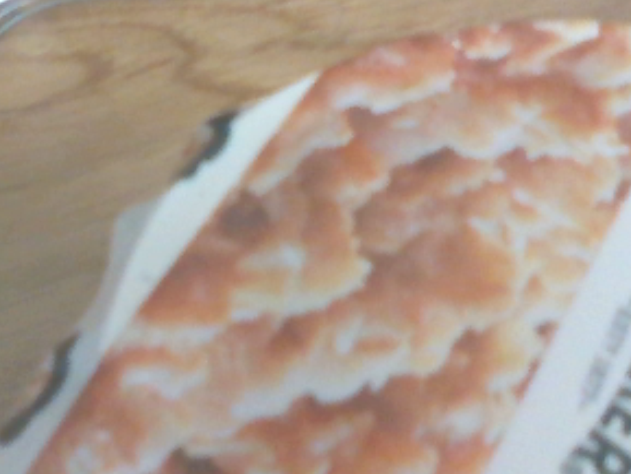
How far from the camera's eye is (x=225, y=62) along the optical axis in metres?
0.258

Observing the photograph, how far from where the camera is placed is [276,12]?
0.265 meters

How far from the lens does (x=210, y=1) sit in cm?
26.6

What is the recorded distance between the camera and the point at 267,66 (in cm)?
25.7

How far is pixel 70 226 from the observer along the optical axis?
0.237 meters

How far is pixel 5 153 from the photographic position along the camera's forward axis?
245 millimetres

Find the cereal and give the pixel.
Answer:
(472, 392)

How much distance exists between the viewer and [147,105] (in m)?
0.252

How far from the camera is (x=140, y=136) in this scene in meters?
0.248
